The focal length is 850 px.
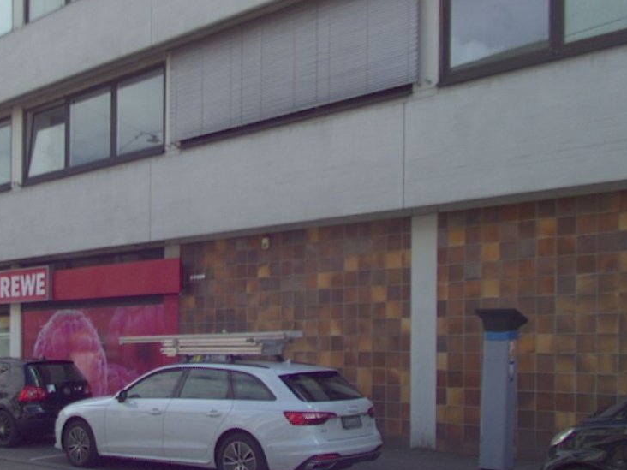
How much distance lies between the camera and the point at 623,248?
1176 centimetres

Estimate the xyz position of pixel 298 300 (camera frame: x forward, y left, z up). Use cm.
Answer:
(1452, 27, -105)

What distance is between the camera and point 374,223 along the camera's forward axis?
45.5 feet

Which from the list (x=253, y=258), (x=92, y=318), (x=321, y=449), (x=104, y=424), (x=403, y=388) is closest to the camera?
(x=321, y=449)

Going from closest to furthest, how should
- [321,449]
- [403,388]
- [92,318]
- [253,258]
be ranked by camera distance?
[321,449], [403,388], [253,258], [92,318]

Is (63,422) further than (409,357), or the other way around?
(409,357)

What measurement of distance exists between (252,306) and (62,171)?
6.19 metres

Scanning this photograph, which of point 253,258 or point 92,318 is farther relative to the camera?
point 92,318

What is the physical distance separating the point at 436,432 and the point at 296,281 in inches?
132

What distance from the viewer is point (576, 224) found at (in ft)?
39.9

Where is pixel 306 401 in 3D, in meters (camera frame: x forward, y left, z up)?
(9.38, 0.08, -1.76)

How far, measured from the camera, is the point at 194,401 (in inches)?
397

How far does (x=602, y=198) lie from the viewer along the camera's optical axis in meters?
12.0

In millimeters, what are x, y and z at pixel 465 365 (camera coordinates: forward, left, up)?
(12757, -2098, -1828)

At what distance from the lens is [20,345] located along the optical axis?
19.0m

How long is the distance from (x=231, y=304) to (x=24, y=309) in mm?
6439

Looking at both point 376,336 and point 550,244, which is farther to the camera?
point 376,336

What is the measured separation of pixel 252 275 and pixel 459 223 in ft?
12.5

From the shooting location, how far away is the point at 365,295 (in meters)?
13.8

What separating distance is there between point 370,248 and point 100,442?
5.30 metres

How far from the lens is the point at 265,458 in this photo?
939 centimetres

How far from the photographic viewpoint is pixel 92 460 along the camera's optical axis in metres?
11.0

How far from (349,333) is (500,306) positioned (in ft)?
12.9
